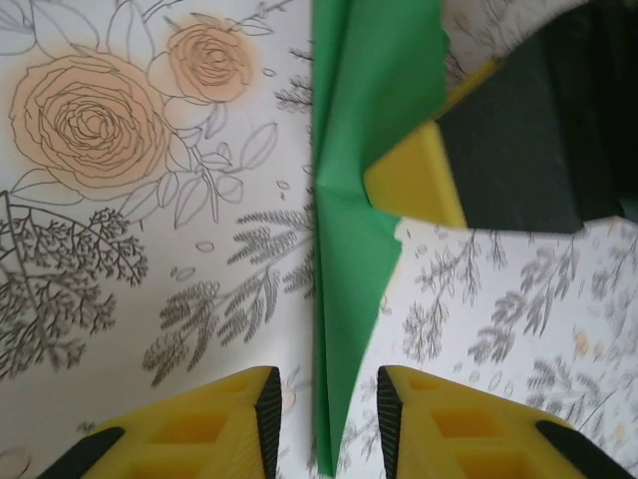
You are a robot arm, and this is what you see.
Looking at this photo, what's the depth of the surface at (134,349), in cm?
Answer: I'd estimate 11.0 centimeters.
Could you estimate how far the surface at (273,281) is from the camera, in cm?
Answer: The surface at (273,281) sits about 13.3 centimeters away.
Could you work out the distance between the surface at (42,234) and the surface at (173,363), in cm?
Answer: approx 5.1 centimeters
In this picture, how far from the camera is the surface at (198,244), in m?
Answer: It's roughly 0.121 meters from the lens.
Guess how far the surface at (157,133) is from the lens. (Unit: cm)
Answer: The camera is 11.8 centimeters from the surface at (157,133).
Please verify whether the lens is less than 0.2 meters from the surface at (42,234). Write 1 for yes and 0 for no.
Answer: 1
